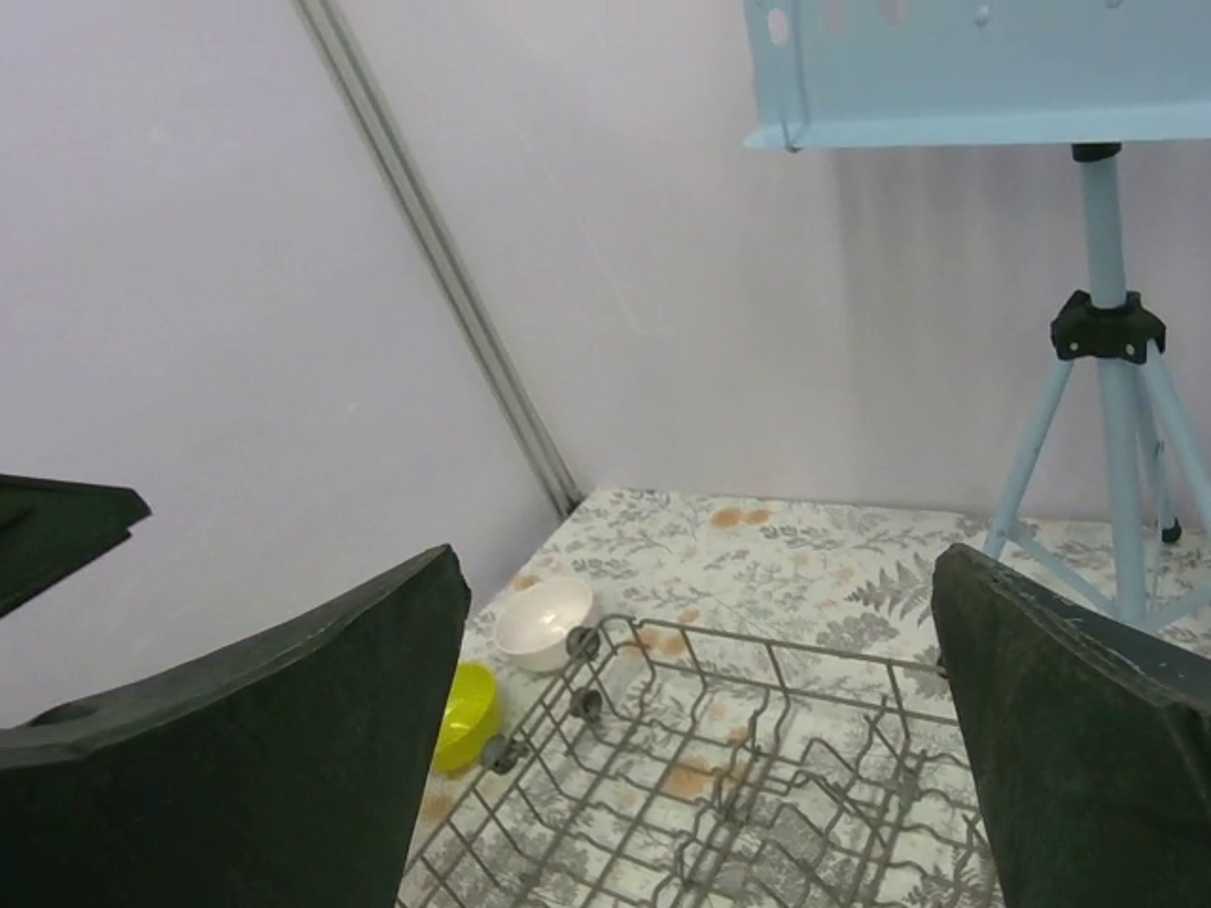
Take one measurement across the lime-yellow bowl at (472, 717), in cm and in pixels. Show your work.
Real size ≈ 9.8 cm
Opposite edges: (460, 769), (485, 666)
Size in pixels = √((485 − 460)² + (769 − 666)²) = 106 px
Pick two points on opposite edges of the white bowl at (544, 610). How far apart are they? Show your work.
Real size ≈ 11.2 cm
Opposite edges: (498, 647), (597, 604)
Size in pixels = √((597 − 498)² + (647 − 604)²) = 108 px
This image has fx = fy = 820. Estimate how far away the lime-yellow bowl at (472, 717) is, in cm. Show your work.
Distance = focal length × real size ÷ size in pixels = 820 × 9.8 ÷ 106 = 75.8 cm
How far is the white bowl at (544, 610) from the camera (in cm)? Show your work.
Distance = focal length × real size ÷ size in pixels = 820 × 11.2 ÷ 108 = 85.0 cm
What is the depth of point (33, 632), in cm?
66.8
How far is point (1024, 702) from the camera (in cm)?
10.6
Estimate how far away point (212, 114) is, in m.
0.767
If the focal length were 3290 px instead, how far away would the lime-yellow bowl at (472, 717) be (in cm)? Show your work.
Distance = focal length × real size ÷ size in pixels = 3290 × 9.8 ÷ 106 = 304.2 cm
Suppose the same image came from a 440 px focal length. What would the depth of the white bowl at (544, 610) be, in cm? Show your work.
Distance = focal length × real size ÷ size in pixels = 440 × 11.2 ÷ 108 = 45.6 cm
